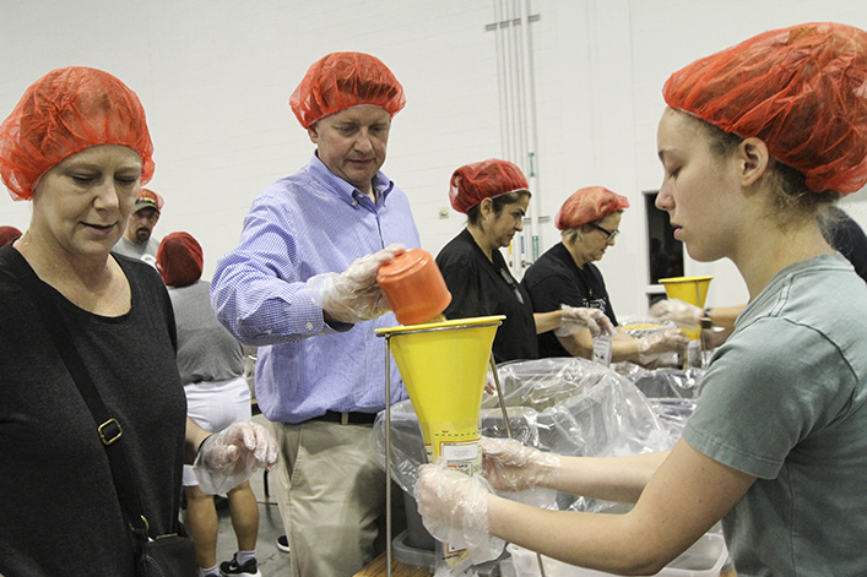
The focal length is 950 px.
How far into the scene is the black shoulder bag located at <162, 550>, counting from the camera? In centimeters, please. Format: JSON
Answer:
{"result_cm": 142.2}
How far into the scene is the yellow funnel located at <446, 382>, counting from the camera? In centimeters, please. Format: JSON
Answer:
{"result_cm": 134.2}
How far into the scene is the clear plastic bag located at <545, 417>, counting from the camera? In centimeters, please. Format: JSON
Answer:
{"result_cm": 176.9}
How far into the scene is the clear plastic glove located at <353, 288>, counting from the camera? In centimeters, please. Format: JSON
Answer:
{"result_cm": 158.2}
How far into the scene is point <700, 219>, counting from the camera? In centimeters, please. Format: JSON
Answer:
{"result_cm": 122.7}
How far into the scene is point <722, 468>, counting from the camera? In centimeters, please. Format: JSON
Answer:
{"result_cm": 114.6}
